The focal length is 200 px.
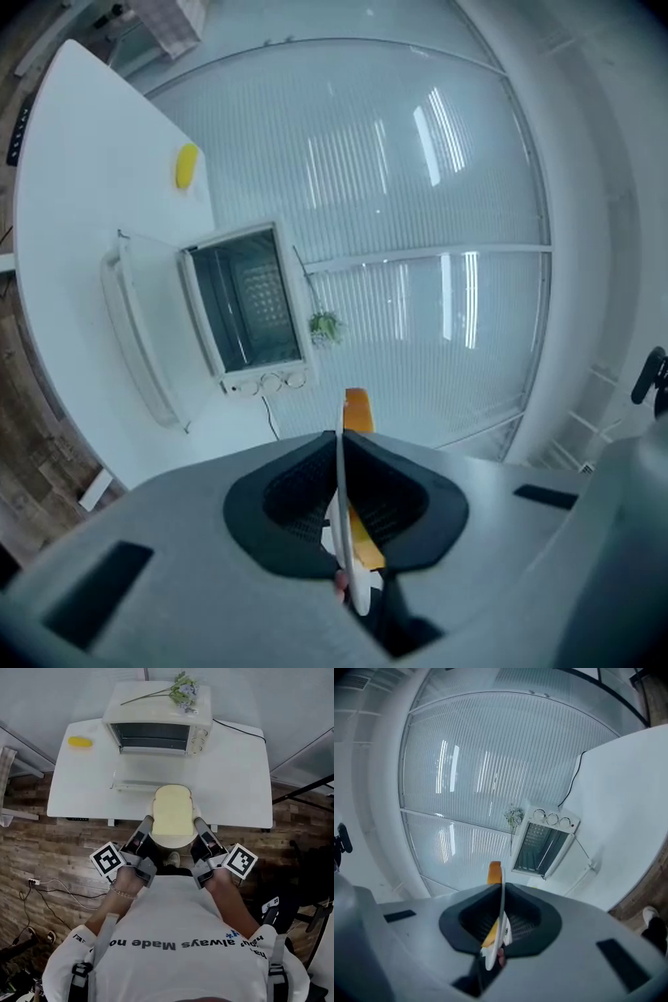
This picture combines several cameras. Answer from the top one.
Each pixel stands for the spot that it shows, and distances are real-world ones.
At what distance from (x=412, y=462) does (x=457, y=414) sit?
1207mm

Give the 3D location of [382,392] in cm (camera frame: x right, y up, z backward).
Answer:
(22.6, -26.8, -87.5)

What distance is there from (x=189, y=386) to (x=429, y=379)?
0.933 metres

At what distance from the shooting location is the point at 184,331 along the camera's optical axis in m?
0.382

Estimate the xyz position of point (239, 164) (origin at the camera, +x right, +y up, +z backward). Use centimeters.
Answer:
(-33.8, 61.2, -53.3)

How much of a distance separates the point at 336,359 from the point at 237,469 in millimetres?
745

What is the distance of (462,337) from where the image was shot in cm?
82.6

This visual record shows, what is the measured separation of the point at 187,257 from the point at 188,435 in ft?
1.294

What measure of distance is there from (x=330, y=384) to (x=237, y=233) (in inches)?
26.13

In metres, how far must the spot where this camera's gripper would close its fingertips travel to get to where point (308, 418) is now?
0.861

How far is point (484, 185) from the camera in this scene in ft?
1.999

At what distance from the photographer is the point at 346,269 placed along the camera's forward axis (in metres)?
0.697

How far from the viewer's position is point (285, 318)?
0.698 m

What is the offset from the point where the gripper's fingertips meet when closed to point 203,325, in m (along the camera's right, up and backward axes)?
(-0.325, 0.073, -0.320)

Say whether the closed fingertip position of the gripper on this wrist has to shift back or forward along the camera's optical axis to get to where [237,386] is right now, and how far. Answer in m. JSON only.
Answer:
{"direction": "forward", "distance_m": 0.367}

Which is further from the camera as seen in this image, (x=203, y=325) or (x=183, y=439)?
(x=203, y=325)

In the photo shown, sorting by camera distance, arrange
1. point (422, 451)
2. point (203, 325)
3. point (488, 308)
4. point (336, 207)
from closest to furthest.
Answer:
1. point (422, 451)
2. point (203, 325)
3. point (336, 207)
4. point (488, 308)

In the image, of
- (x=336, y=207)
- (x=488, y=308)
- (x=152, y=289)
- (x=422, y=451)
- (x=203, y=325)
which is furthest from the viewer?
(x=488, y=308)

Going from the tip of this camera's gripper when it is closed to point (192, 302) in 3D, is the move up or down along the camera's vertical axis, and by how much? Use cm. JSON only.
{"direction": "up", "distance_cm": 12.7}

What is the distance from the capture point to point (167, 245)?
343mm

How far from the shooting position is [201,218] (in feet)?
1.608

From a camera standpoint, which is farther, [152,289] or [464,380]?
[464,380]

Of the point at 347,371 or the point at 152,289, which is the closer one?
the point at 152,289

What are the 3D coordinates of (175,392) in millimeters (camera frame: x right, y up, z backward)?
(-310, -115, -317)

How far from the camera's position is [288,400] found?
0.845 m

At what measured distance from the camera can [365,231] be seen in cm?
65.8

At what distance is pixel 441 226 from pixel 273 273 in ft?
2.196
